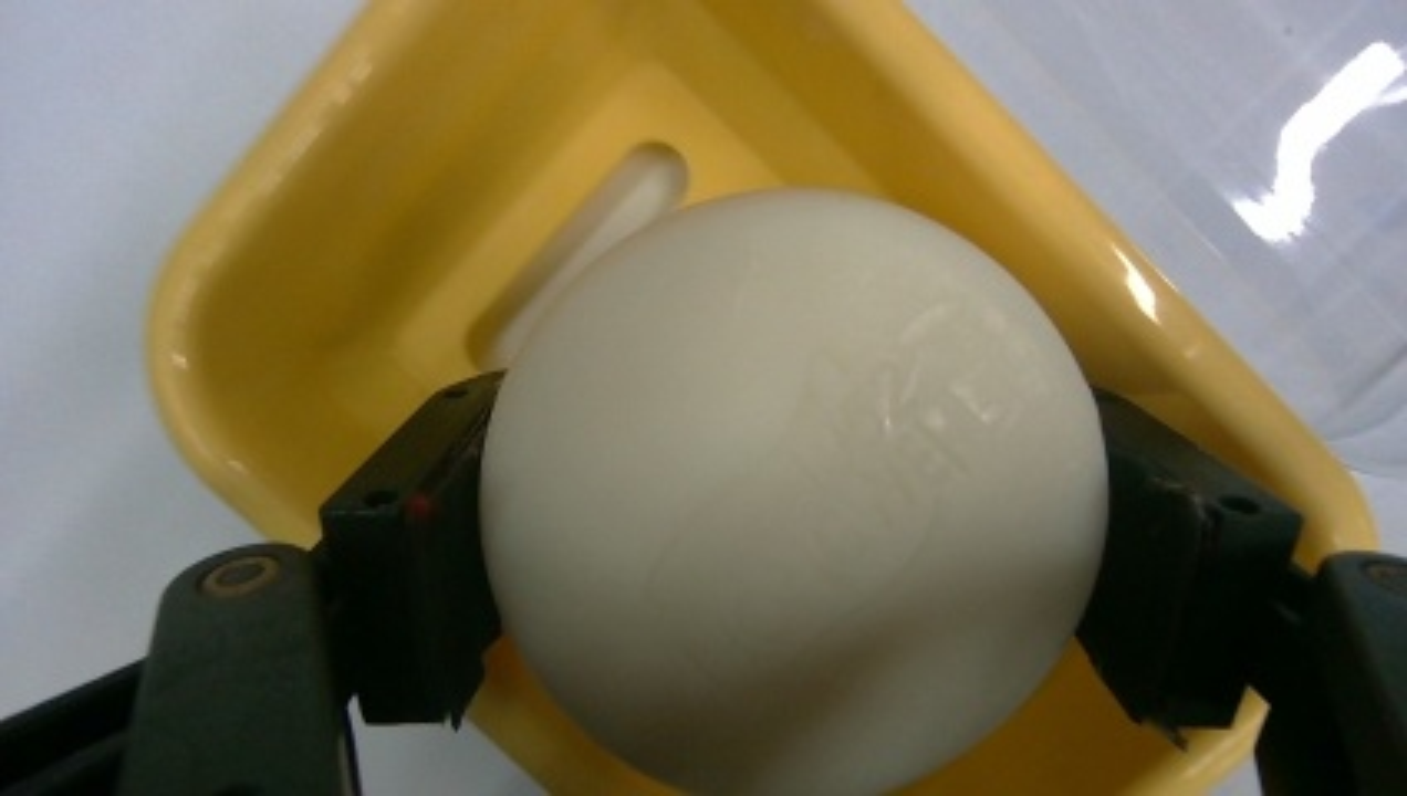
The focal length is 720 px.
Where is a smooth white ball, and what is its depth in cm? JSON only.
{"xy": [794, 489], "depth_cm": 6.8}
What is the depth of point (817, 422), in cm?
6.8
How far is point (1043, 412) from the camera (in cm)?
7.1
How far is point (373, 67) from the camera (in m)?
0.082
